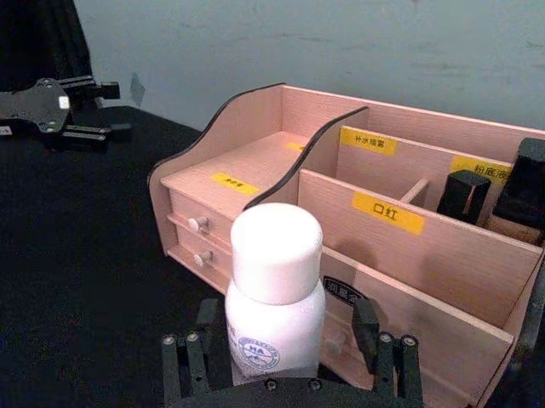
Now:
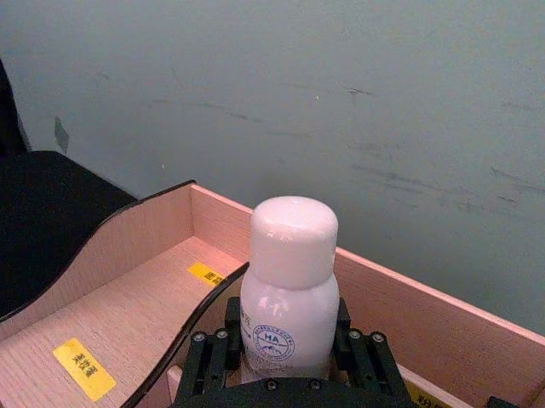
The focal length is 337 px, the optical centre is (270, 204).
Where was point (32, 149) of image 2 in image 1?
[104, 106]
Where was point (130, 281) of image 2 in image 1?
[245, 150]
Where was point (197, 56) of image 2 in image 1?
out of view
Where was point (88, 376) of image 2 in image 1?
[238, 186]
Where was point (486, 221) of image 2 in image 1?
[521, 89]
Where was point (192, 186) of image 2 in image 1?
[283, 86]
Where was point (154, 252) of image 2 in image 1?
[256, 135]
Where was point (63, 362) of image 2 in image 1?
[218, 181]
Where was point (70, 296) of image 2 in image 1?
[208, 153]
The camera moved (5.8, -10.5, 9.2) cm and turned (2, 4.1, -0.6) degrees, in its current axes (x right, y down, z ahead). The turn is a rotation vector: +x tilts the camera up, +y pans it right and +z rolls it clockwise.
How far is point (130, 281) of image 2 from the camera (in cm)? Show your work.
Same point in image 1: (245, 150)
Lens distortion: small
Without the rotation = (245, 150) rotated by (-2, -4.1, 0.6) degrees = (221, 161)
Disparity in y = 161 - 281 = -120 px
Pixels from centre = 161 - 204 = -43 px
Depth = (focal length * move down - pixels from centre * move ahead) / disparity = (337 * (-10.5) - (-43) * 9.2) / (-120) = (-3538.5 - (-395.6)) / (-120) = -3142.9 / (-120) = 26.2 cm
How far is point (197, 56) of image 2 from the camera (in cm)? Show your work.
Same point in image 1: out of view, so can't triangulate
Estimated depth: about 35.2 cm
